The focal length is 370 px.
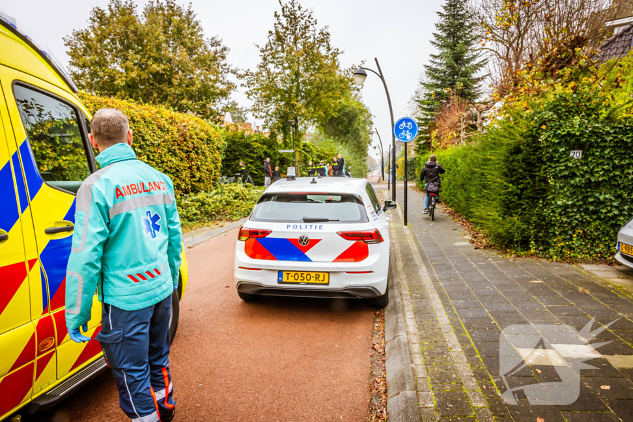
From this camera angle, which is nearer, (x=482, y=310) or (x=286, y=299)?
(x=482, y=310)

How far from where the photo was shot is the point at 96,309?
8.89ft

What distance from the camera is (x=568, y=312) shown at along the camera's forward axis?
4.06 metres

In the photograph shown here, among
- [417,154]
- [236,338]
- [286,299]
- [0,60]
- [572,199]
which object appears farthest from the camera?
[417,154]

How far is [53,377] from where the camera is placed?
7.61 feet

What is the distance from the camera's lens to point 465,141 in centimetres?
1196

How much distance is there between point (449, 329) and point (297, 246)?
1791mm

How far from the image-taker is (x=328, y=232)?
4.17 meters

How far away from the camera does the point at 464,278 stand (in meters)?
5.51

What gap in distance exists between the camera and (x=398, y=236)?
9.07 m

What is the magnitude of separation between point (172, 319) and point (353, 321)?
2006 mm

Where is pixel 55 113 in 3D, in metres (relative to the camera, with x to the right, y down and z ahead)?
(-1.90, -0.71, 2.71)

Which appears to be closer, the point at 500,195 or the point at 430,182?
the point at 500,195

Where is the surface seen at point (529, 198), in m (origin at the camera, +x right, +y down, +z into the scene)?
(3.68, -0.21, 6.46)

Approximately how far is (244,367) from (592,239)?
19.6ft

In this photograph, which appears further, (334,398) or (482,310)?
(482,310)

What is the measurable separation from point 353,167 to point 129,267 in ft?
137

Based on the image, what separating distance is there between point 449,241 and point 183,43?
26.4m

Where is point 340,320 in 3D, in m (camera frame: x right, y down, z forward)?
(0.28, 1.29, 4.40)

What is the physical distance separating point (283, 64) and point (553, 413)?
84.8 feet

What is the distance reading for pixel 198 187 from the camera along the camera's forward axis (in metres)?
12.7

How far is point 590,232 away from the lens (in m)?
6.16

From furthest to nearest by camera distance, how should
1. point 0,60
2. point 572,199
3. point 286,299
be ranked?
point 572,199, point 286,299, point 0,60
